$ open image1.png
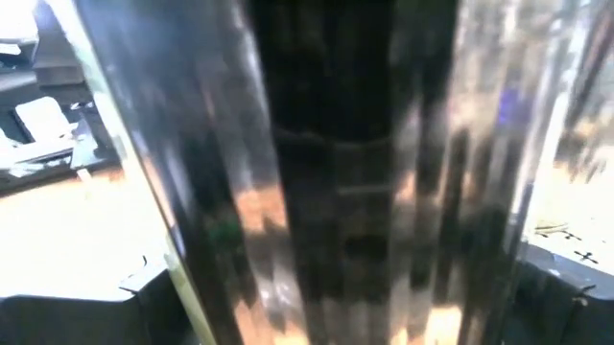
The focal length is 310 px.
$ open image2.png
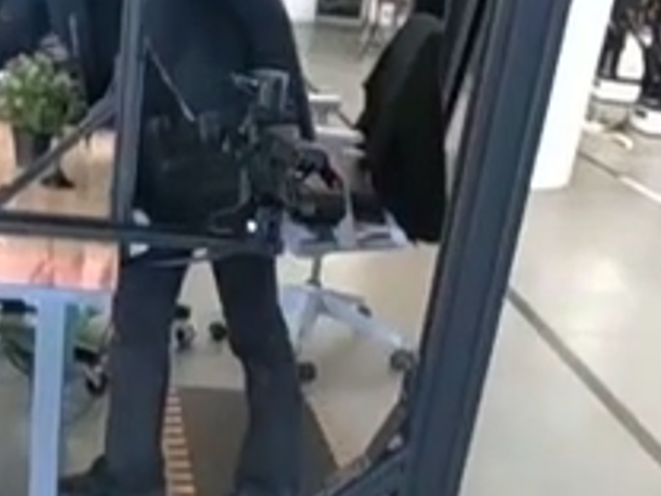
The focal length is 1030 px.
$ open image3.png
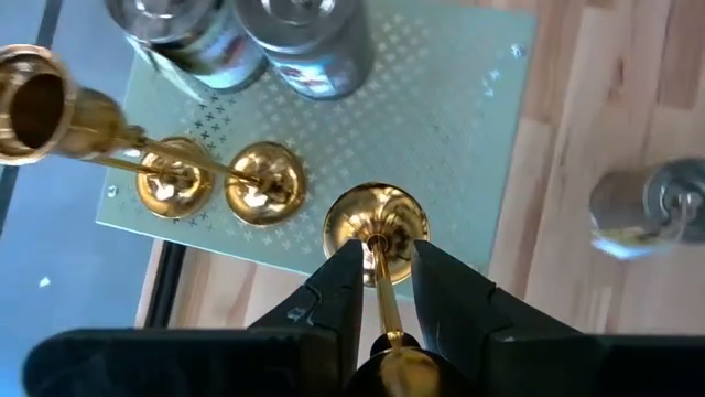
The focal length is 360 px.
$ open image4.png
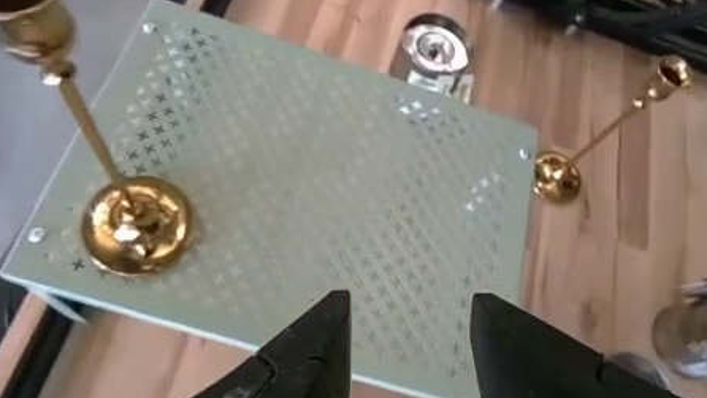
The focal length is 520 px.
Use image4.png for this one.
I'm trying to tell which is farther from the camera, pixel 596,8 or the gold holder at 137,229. pixel 596,8
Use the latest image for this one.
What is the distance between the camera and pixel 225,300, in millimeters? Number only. 314
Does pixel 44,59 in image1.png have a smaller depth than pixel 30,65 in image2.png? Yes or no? yes
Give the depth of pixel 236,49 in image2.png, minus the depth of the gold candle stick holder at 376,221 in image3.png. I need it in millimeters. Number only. 1702
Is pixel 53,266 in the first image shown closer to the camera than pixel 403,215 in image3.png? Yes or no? no
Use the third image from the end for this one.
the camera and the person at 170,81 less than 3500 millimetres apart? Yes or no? yes
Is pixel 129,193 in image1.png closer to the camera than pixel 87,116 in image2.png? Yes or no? yes
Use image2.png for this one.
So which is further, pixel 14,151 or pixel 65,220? pixel 14,151
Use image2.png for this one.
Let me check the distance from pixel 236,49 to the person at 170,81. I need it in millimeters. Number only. 129
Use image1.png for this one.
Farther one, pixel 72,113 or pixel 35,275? pixel 72,113
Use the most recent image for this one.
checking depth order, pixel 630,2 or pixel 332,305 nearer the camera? pixel 332,305
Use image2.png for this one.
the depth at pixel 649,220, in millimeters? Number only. 5312
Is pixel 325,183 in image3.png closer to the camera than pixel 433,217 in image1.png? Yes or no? no
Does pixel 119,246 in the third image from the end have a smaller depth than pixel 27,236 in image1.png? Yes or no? no
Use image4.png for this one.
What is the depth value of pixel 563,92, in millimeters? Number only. 651
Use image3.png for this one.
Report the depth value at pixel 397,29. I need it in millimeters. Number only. 277
